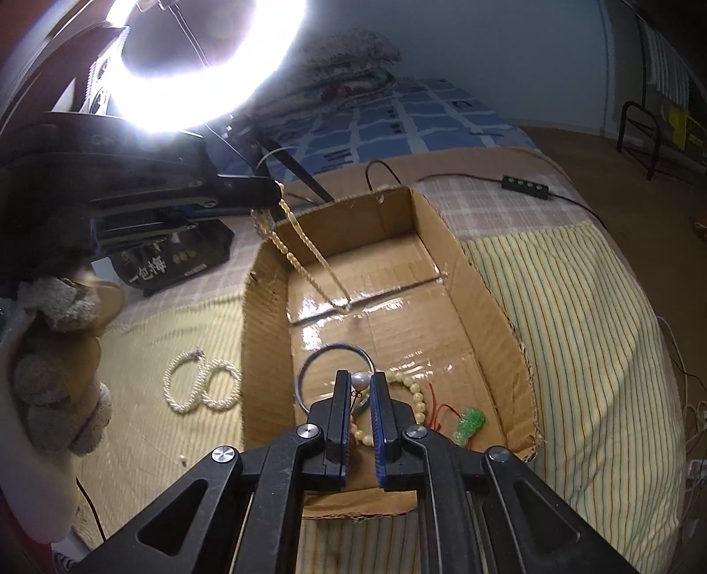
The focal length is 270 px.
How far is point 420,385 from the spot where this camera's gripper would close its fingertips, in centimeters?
8.7

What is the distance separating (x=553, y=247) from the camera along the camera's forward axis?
231mm

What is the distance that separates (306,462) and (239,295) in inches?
11.01

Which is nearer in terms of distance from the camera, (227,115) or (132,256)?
(227,115)

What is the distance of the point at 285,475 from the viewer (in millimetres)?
58

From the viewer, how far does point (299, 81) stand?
71.8 centimetres

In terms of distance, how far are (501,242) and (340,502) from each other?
11.12 inches

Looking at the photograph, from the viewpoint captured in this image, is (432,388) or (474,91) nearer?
(432,388)

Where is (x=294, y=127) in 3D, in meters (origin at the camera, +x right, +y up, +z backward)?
(-0.225, 0.656, -0.819)

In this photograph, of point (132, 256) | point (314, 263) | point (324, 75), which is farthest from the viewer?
point (324, 75)

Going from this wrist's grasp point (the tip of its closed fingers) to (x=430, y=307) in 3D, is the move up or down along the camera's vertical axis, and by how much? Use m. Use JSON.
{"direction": "up", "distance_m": 0.036}

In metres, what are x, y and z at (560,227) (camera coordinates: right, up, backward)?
(0.238, 0.093, -0.242)

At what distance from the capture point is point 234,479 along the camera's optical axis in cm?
5.8

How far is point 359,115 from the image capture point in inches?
28.44

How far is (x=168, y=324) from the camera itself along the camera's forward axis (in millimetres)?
336

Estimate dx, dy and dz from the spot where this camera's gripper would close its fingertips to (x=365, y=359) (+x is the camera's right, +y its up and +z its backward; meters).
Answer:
(0.007, -0.008, -0.095)

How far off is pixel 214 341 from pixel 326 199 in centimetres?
25.4

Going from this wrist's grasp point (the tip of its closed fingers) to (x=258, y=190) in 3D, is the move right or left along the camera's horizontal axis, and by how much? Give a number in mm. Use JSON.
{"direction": "left", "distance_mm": 51}

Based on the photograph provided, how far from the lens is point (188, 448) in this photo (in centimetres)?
21.8

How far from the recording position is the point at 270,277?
26.8cm

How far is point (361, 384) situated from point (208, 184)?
17.1cm

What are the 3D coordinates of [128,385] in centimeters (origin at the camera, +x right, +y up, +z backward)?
(-34.7, -12.0, -29.4)

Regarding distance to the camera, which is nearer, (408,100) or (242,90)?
(242,90)

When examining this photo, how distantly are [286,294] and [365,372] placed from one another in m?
0.13

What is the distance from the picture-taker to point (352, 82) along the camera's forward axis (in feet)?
2.42

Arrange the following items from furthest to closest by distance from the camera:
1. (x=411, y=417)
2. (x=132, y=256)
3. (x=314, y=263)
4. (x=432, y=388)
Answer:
(x=132, y=256) → (x=314, y=263) → (x=432, y=388) → (x=411, y=417)

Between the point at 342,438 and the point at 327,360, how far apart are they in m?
0.16
